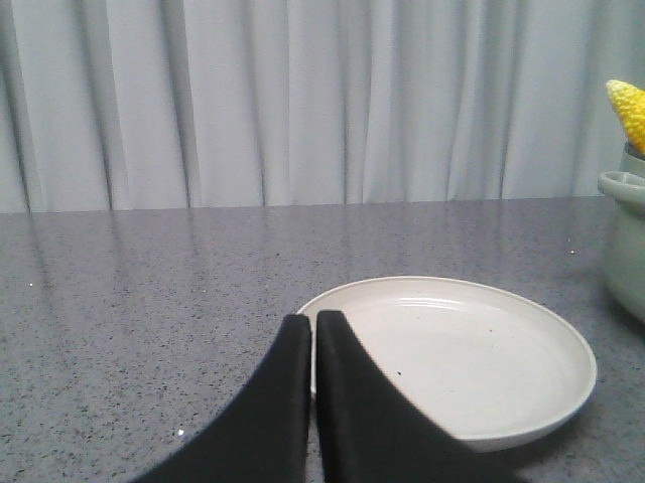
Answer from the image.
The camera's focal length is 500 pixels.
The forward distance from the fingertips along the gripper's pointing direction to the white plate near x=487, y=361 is 17.9 centimetres.
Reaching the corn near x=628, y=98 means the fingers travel 24.3 centimetres to the right, 1.7 centimetres up and 28.0 centimetres forward.
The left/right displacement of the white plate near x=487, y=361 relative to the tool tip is 12.3 centimetres to the right.
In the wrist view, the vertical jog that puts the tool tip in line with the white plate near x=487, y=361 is 14.5 centimetres down.
